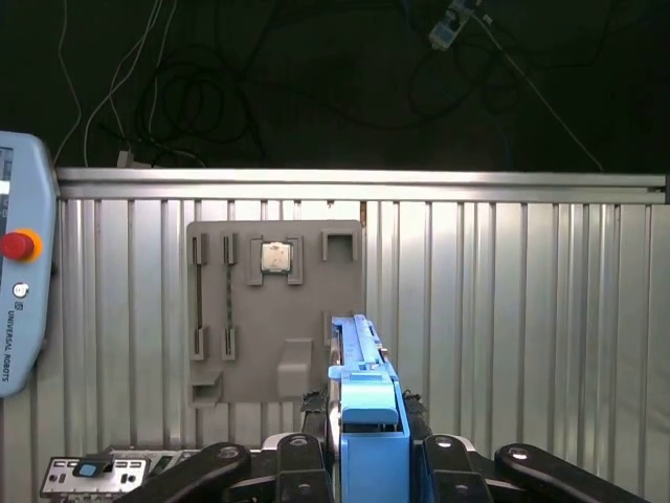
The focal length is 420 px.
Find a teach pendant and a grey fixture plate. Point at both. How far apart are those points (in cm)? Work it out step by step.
Teach pendant: pixel (21, 274), depth: about 45.3 cm
Grey fixture plate: pixel (274, 315), depth: about 49.0 cm
Offset across the image: about 28.0 cm
Depth offset = 49.0 - 45.3 = 3.7 cm
Distance = sqrt(offset across the image^2 + depth offset^2) = sqrt(28.0^2 + 3.7^2) = 28.2 cm
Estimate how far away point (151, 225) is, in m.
0.492
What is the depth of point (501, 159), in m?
1.330
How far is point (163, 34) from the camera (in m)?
1.288
